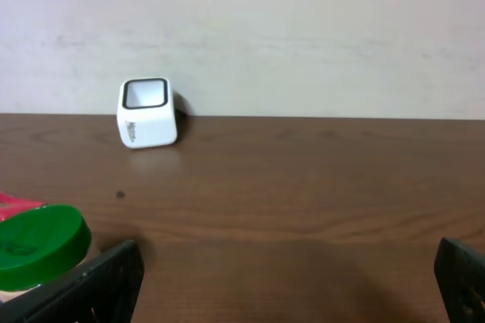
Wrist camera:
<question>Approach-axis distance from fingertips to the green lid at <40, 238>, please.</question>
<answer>About 3.6 inches along the axis.</answer>
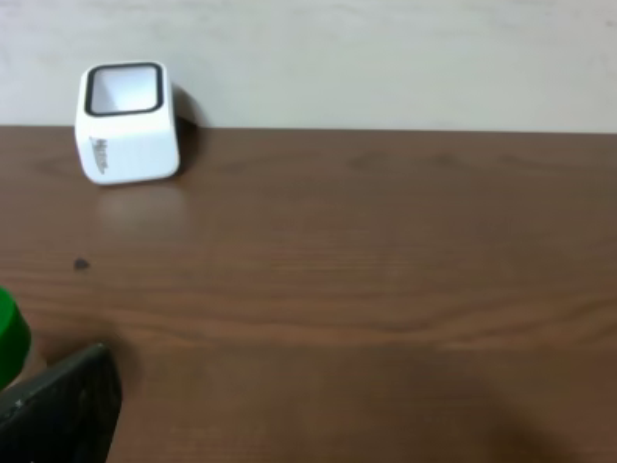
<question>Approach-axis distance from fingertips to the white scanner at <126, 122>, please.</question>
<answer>About 15.1 inches along the axis.</answer>
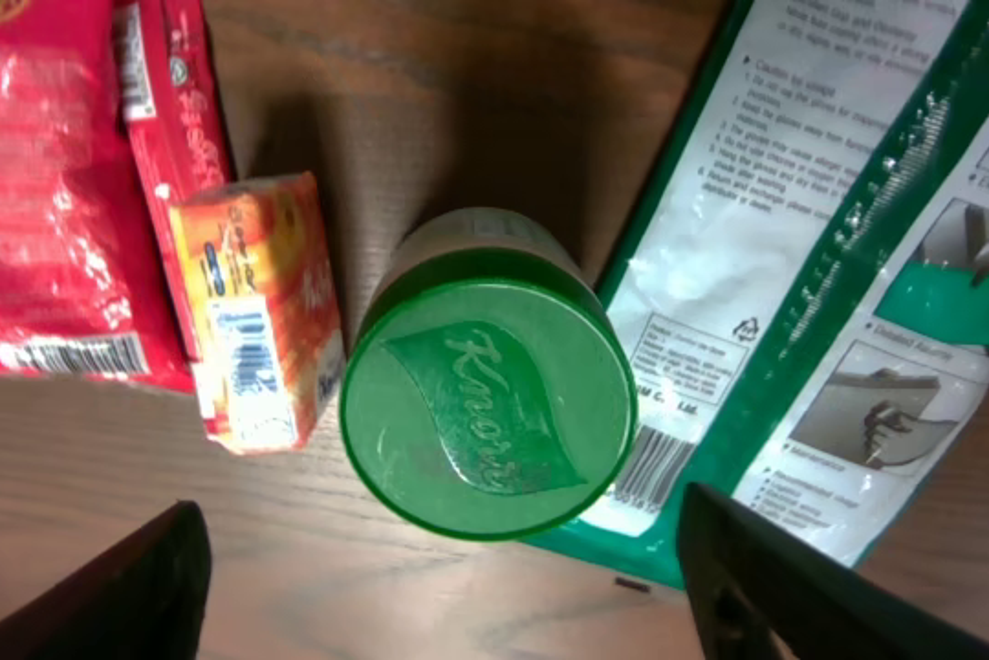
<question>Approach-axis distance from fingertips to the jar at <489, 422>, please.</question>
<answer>About 1.0 inches along the axis.</answer>
